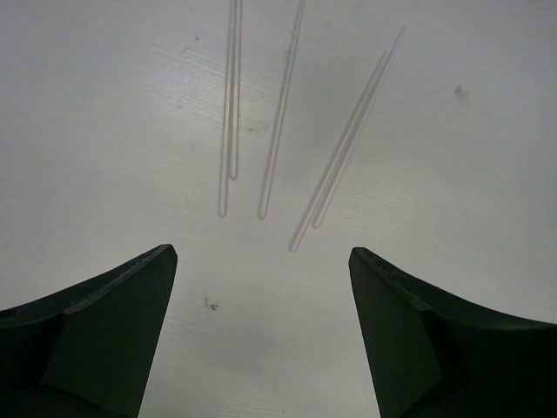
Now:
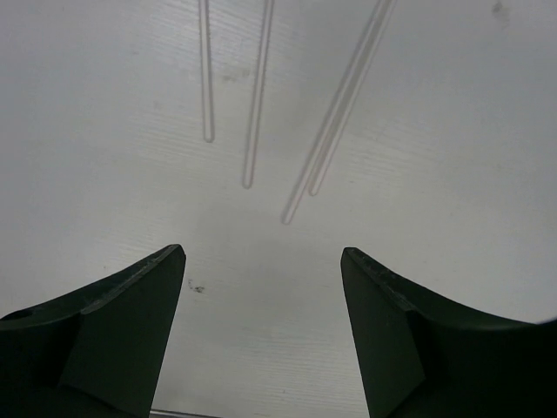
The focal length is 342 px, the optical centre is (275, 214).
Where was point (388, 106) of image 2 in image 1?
[378, 158]
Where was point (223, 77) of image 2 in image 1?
[248, 129]
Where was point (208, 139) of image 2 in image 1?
[232, 177]
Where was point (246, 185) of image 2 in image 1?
[261, 217]
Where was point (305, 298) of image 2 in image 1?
[307, 319]
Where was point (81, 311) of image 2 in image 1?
on the gripper
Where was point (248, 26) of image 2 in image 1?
[270, 92]
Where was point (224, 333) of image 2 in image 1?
[233, 350]
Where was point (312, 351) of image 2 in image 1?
[310, 371]
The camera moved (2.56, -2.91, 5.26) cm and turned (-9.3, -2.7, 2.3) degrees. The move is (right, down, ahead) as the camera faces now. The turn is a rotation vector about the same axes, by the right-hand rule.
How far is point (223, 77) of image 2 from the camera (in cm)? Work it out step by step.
Match in image 1: (248, 129)
Lens distortion: small
With the camera's turn undone = (248, 129) rotated by (9.3, 2.7, -2.3) degrees = (258, 68)
Parallax in x = 258 − 223 = 35 px
Pixels from centre = 258 − 275 = -17 px
Depth = (focal length × move right − pixels from centre × move ahead) ÷ parallax = (342 × 2.56 − (-17) × 5.26) ÷ 35 = (875.52 − (-89.42)) ÷ 35 = 964.94 ÷ 35 = 27.6 cm
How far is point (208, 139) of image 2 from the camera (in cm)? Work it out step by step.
Match in image 1: (232, 177)
Lens distortion: small
With the camera's turn undone = (232, 177) rotated by (9.3, 2.7, -2.3) degrees = (245, 121)
Parallax in x = 245 − 208 = 37 px
Pixels from centre = 245 − 275 = -30 px
Depth = (focal length × move right − pixels from centre × move ahead) ÷ parallax = (342 × 2.56 − (-30) × 5.26) ÷ 37 = (875.52 − (-157.8)) ÷ 37 = 1033.32 ÷ 37 = 27.9 cm
